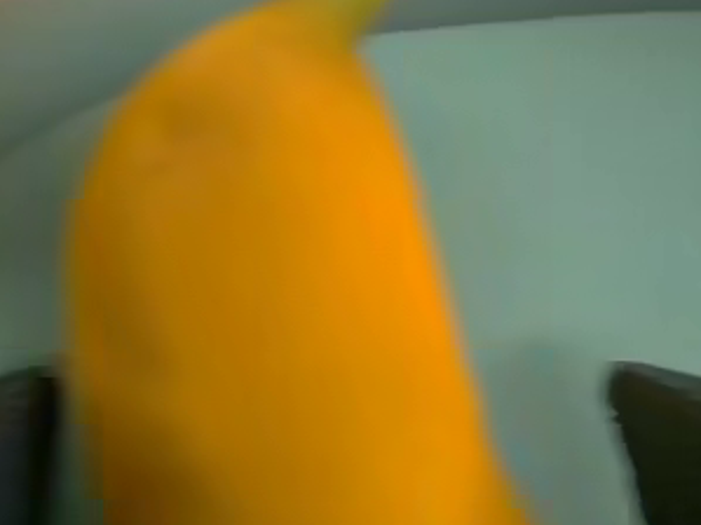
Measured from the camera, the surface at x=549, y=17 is 16.7 cm away.
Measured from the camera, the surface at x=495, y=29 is 15.8 cm away.
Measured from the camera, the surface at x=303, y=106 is 9.3 cm away.
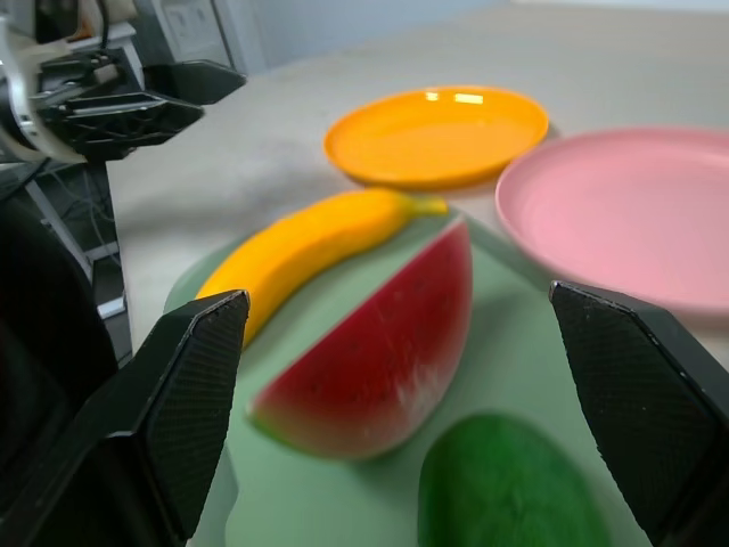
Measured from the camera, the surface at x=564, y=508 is 12.6 cm away.
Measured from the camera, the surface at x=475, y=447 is 14.8 cm away.
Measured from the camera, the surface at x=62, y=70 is 25.2 cm away.
